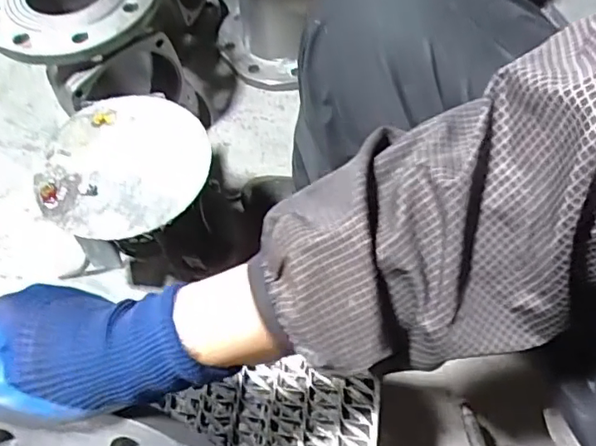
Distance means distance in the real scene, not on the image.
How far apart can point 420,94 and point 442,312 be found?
122 mm

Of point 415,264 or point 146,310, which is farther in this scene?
point 146,310

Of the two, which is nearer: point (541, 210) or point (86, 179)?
point (541, 210)

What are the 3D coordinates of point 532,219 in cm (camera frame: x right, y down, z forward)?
(9.8, -0.2, 23.9)

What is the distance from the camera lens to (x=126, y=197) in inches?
20.62

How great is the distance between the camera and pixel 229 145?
851 millimetres

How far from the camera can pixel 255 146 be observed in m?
0.859

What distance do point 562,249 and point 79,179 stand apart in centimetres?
44.2

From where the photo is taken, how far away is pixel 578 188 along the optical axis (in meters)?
0.207

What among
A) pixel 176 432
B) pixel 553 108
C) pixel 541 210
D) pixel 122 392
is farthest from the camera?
pixel 176 432

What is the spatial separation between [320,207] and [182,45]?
709mm

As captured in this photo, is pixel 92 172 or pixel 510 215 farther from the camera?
pixel 92 172

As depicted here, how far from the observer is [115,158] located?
1.786 ft

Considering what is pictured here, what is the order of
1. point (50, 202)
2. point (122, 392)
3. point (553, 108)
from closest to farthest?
point (553, 108) → point (122, 392) → point (50, 202)

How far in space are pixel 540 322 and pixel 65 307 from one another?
0.235 m

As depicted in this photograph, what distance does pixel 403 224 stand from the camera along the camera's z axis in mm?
252

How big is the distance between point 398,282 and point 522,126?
85 mm

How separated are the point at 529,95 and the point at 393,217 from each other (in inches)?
2.92

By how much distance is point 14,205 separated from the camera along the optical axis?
801 millimetres

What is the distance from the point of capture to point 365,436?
1.478 feet

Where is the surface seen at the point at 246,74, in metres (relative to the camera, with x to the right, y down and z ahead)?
(-0.083, -0.240, 0.919)

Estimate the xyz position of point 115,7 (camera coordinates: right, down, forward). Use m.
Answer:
(-0.204, -0.241, 0.639)

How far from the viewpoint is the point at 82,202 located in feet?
1.704
